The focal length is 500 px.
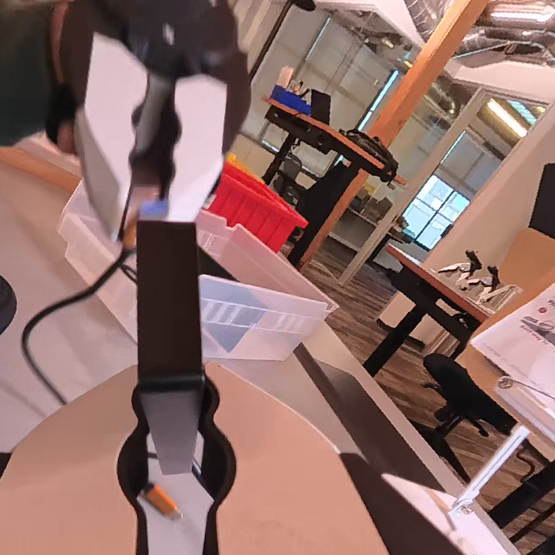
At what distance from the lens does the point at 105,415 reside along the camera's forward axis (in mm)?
97

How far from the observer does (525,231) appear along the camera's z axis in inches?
92.09

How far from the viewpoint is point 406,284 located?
251.1 centimetres

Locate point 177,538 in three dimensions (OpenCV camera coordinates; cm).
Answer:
(-6.3, 16.7, 28.4)

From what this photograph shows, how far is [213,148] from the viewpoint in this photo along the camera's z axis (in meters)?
0.253

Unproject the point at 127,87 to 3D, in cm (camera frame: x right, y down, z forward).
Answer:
(-7.1, -8.2, 24.3)

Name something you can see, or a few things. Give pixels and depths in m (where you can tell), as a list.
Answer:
- hub [168,304]: 0.096 m
- red bin [252,208]: 1.057 m
- clear tray [258,317]

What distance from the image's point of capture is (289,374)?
670 millimetres

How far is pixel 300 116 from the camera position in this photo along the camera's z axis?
380.1cm

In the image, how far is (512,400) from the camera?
19.16 inches

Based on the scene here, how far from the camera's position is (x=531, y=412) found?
1.537 ft
